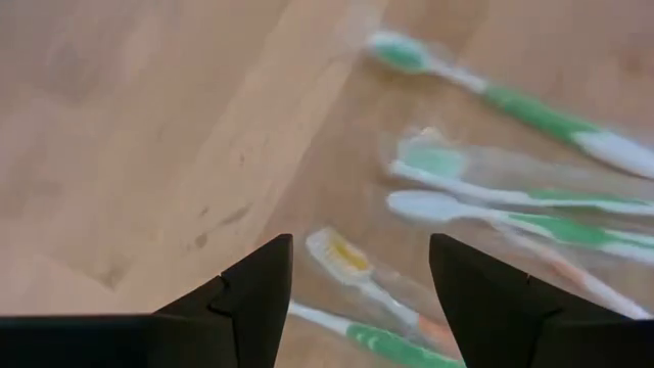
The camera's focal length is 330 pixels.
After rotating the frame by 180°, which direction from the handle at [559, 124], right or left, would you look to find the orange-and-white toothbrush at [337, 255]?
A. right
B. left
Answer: A. right
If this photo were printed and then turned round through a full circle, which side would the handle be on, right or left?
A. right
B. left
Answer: A. right
